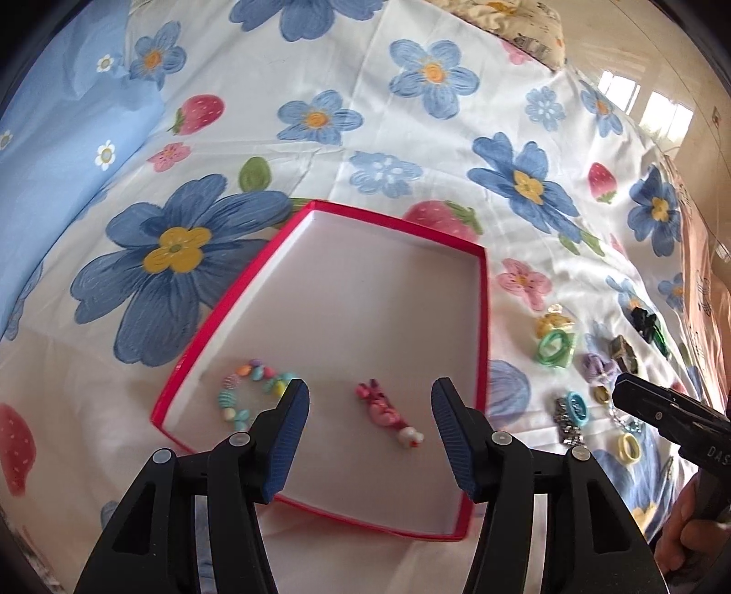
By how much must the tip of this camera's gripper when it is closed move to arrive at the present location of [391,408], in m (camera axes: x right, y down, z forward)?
(0.015, 0.031, 0.055)

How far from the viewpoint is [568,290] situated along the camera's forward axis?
0.317m

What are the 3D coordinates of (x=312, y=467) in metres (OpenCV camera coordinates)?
(-0.038, 0.102, 0.164)

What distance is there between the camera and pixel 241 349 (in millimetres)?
208

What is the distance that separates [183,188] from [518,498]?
0.448 meters

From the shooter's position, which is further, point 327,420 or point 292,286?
point 292,286

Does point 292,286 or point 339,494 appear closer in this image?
point 339,494

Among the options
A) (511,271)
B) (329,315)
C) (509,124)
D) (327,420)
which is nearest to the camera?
(327,420)

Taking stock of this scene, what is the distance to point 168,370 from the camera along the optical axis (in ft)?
0.582

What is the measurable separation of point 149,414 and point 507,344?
317mm

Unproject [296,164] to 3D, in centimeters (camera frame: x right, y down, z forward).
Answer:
(-10.8, -21.8, 36.2)

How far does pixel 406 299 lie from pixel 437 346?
5.6cm

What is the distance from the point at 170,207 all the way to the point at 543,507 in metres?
0.505

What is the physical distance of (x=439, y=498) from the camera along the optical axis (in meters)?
0.157

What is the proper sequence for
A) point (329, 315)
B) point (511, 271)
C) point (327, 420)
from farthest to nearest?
point (511, 271)
point (329, 315)
point (327, 420)

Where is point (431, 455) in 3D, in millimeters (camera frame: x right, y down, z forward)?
(43, 100, 177)

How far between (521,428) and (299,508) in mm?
176

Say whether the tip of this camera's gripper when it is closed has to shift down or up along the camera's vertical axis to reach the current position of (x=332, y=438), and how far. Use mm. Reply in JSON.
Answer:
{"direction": "down", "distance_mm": 52}

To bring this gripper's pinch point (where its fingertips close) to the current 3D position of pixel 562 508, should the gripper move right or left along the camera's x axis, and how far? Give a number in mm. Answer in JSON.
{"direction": "right", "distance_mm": 51}

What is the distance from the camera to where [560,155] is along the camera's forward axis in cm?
46.4

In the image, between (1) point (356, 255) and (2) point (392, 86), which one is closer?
(1) point (356, 255)

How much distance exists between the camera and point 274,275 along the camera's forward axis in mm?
263

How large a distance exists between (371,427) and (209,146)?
1.553 feet

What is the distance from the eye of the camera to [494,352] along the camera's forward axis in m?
0.241

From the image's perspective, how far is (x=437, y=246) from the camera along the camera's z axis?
0.314 meters

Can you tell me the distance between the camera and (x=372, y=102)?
1.300 feet

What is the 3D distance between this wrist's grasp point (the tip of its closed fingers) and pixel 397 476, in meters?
0.086
